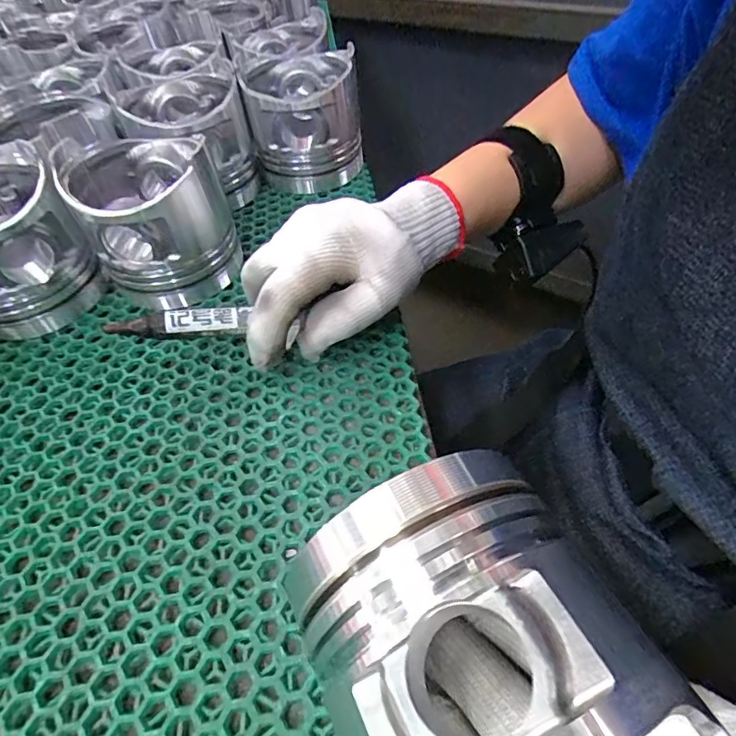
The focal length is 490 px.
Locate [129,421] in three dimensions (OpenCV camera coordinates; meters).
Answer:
(-0.132, 0.029, 0.269)

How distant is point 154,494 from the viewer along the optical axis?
0.794 ft

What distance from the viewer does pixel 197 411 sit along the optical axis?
273mm

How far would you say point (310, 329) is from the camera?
0.851ft

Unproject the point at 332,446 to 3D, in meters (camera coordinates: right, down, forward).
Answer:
(-0.019, 0.041, 0.254)

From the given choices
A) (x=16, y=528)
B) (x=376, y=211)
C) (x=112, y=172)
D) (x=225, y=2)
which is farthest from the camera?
(x=225, y=2)

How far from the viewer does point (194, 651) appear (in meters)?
0.198

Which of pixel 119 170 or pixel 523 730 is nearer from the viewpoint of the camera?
pixel 523 730

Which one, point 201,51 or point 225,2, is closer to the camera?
point 201,51

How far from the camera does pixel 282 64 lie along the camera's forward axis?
0.400m

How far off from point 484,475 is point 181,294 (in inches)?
9.64

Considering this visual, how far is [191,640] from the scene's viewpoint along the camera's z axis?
0.198 meters

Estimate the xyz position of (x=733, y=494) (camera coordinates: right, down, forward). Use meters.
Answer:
(0.157, 0.054, 0.209)

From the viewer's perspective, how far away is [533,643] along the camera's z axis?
0.111m

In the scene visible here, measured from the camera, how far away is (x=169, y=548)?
22.3cm

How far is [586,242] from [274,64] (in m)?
0.287

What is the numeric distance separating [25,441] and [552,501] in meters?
0.316

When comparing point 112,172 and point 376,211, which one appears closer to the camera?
point 376,211

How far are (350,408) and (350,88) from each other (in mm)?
251

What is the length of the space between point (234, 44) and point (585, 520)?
454 millimetres

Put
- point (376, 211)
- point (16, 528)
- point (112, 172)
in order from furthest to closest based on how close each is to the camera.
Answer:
point (112, 172), point (376, 211), point (16, 528)

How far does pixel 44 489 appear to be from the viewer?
246 mm

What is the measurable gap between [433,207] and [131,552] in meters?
0.248
